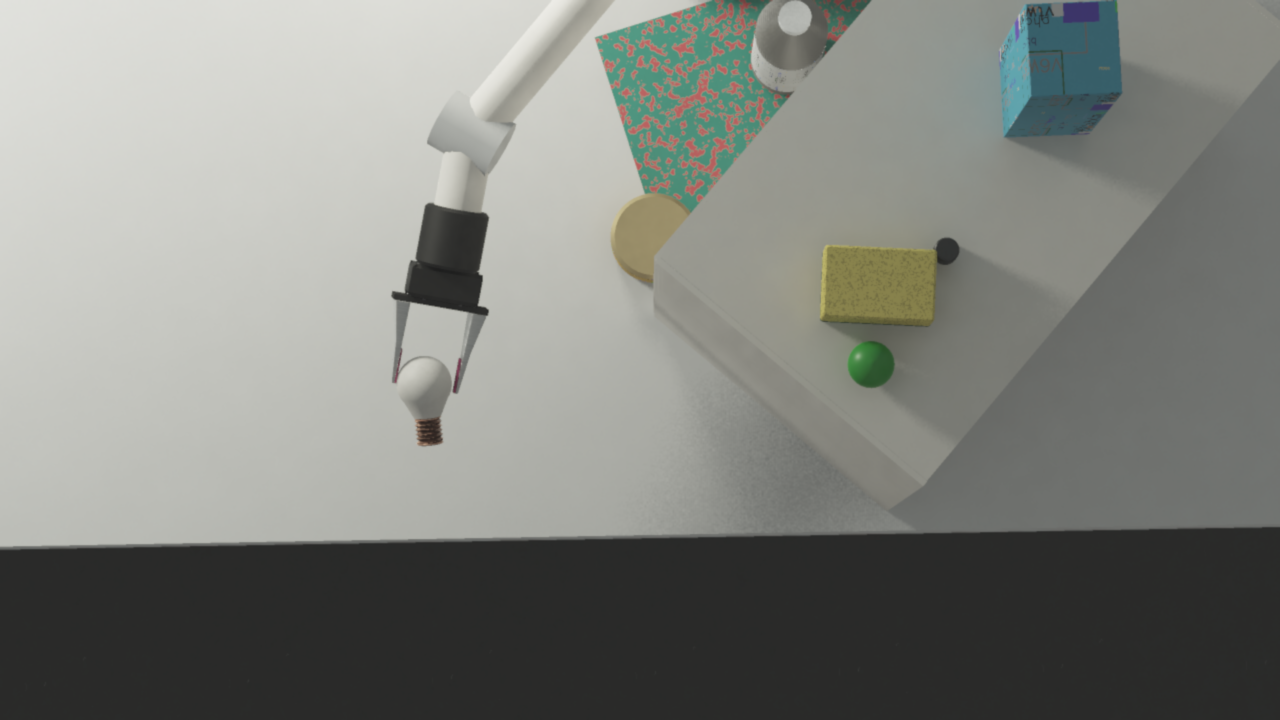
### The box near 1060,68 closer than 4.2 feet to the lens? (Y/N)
N.

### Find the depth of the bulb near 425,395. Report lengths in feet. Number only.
10.0

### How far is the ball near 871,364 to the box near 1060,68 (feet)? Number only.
1.0

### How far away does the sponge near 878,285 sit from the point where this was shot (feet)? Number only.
9.1

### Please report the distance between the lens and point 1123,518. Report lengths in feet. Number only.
10.5

